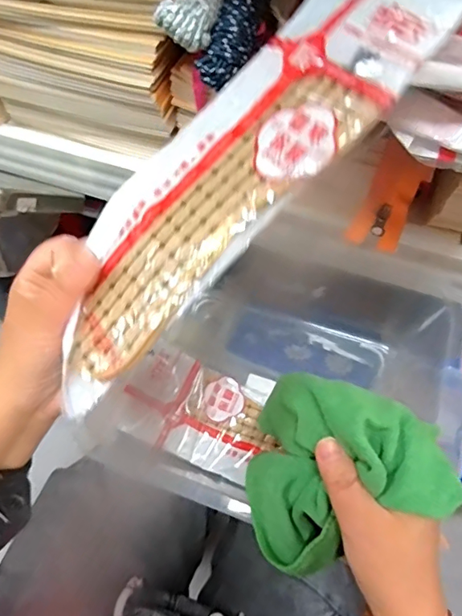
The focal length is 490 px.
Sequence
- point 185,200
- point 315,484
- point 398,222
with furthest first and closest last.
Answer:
point 398,222, point 315,484, point 185,200

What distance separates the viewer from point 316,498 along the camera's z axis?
13.46 inches

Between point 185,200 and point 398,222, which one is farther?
point 398,222

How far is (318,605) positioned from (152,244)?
377 millimetres

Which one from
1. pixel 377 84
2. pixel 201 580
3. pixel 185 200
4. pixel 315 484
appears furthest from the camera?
pixel 201 580

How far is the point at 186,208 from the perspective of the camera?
28.9 cm

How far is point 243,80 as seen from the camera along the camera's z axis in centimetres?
30.3

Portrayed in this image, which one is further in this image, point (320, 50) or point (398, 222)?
point (398, 222)

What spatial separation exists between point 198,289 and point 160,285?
2.4 centimetres

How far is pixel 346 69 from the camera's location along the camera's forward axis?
26.9 cm

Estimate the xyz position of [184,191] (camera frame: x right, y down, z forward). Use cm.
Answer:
(-2.8, -7.0, 29.3)

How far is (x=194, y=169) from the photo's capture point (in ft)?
0.966

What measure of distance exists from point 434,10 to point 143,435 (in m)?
0.435

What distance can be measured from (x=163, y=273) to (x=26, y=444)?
0.526ft

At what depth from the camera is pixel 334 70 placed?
27.2 centimetres

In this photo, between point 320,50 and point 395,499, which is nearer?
point 320,50

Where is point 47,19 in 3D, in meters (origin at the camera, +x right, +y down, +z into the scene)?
(-0.149, -0.235, 0.382)

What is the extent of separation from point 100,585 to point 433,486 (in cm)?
33.4

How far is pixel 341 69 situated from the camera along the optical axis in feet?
0.887

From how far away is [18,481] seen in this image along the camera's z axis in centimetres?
30.6

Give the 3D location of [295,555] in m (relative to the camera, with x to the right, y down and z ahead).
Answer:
(0.043, 0.165, 0.347)

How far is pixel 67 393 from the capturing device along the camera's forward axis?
0.282 metres

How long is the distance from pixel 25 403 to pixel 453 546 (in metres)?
0.867
